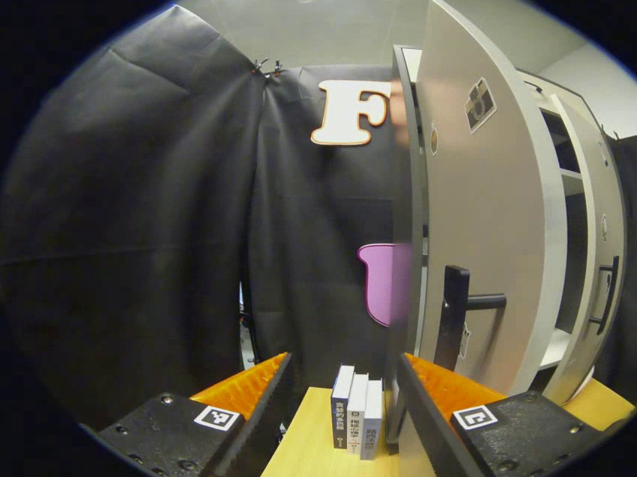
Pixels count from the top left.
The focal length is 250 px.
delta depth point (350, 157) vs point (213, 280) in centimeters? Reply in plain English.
The range offset of point (350, 157) beyond point (213, 280) is 15 centimeters.
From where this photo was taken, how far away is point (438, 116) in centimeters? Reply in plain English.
The distance from the camera to point (438, 116) comes out to 22 centimeters.
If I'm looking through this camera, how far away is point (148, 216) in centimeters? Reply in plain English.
The distance between the lens and point (148, 216) is 34 centimeters.
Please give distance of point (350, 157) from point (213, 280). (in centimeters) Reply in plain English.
The actual distance between point (350, 157) and point (213, 280) is close to 53 centimeters.
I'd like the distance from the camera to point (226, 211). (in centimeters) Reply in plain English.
The distance between the lens and point (226, 211) is 56 centimeters.
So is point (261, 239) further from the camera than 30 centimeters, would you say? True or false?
True
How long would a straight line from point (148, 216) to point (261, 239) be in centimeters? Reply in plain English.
The segment joining point (148, 216) and point (261, 239) has a length of 37 centimeters.
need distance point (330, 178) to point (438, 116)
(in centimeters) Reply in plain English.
Point (330, 178) and point (438, 116) are 48 centimeters apart.
